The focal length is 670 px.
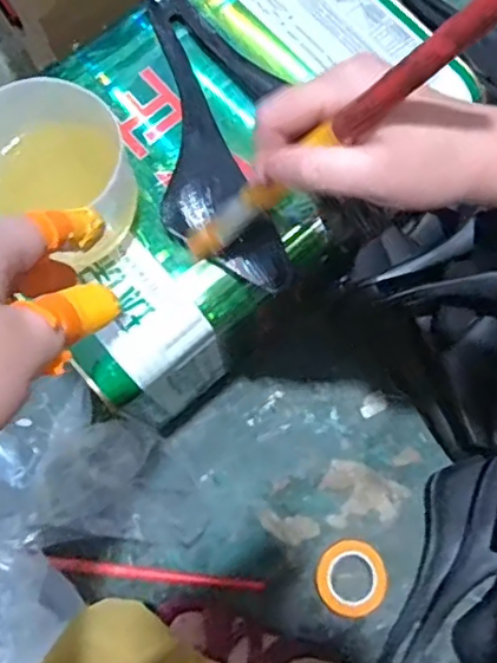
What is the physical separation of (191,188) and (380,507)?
1.168ft

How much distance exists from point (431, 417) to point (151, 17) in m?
0.429

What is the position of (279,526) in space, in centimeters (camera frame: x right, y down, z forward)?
(2.9, 17.6, 63.6)

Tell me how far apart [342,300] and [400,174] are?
0.337 meters

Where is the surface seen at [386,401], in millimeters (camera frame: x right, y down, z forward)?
(134, 66, 654)

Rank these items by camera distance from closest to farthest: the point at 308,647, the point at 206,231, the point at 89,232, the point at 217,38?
the point at 89,232 → the point at 206,231 → the point at 217,38 → the point at 308,647

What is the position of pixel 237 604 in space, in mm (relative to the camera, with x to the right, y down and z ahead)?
(-8, 236, 617)

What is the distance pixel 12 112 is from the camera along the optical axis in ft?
1.263

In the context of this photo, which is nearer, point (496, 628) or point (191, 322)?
point (191, 322)

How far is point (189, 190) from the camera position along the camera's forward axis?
437 mm

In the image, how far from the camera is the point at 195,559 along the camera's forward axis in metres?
0.622

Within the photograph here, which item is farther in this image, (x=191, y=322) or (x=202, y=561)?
(x=202, y=561)

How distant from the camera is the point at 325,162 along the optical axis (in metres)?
0.296

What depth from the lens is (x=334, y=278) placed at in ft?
2.015

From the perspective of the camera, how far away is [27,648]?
0.552 meters

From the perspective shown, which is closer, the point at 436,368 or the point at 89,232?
the point at 89,232

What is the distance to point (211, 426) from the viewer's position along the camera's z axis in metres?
0.650

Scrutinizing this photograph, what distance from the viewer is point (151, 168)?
17.69 inches

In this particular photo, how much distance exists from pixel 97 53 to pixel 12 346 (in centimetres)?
32.4

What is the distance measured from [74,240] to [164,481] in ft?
1.244

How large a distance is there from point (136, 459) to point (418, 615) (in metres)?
0.286

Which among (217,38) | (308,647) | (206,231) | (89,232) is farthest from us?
(308,647)

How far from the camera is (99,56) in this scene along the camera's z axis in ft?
1.522
